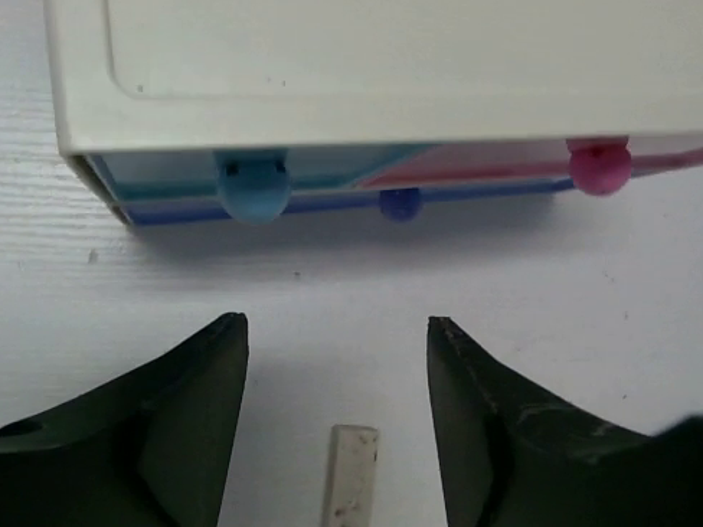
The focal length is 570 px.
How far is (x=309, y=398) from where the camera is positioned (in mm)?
272

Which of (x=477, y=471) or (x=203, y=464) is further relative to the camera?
(x=203, y=464)

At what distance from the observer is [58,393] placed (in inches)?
9.37

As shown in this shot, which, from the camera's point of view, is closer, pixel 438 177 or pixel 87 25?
pixel 87 25

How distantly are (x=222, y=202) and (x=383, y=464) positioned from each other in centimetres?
18.7

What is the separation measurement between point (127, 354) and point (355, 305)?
107mm

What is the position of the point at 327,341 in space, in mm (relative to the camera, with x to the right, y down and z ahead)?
(-12, 38, 276)

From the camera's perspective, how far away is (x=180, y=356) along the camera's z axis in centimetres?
11.1

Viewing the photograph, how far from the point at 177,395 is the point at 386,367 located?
20.0 cm

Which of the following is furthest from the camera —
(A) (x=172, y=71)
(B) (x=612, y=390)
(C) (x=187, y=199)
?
(B) (x=612, y=390)

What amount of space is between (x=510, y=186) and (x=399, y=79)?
20.2 centimetres

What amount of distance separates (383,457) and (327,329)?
0.233 feet

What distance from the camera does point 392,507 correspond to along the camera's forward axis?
0.283 metres

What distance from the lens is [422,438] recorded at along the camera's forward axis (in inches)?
11.39

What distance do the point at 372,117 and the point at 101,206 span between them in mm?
175

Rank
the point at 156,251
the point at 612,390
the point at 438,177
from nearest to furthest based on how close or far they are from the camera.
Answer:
the point at 438,177, the point at 156,251, the point at 612,390

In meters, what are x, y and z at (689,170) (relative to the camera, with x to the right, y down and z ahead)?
(0.213, -0.059, 0.353)

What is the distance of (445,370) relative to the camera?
109 millimetres

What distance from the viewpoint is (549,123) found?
12.7cm

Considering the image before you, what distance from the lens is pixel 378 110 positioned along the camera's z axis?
0.114m

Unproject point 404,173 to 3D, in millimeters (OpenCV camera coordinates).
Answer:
(17, -29, 182)

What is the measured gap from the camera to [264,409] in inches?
10.44

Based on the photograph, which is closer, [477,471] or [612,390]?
[477,471]
